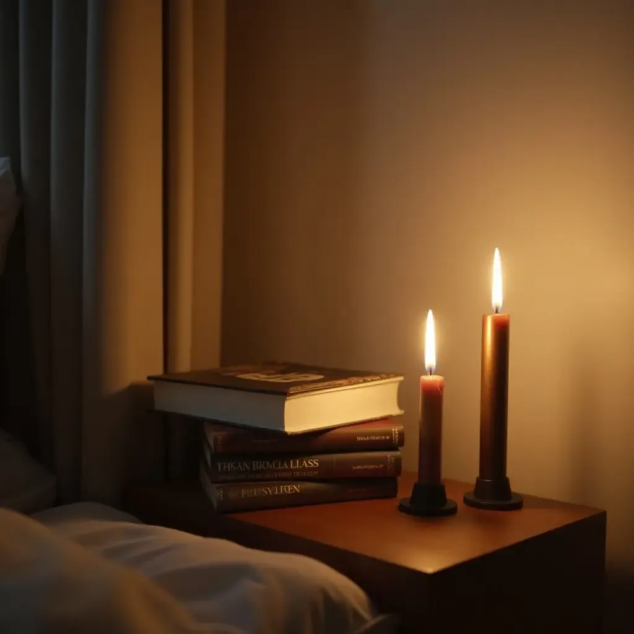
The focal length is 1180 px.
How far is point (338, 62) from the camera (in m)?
1.465
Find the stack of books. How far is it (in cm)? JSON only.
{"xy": [290, 432], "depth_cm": 118.3}
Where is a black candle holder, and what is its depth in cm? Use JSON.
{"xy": [428, 501], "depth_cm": 114.8}
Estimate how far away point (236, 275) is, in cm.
159.9
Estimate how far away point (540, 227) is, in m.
1.267
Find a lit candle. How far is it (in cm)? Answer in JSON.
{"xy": [495, 408], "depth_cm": 116.6}
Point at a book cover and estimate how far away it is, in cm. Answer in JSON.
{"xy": [277, 378], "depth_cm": 127.7}
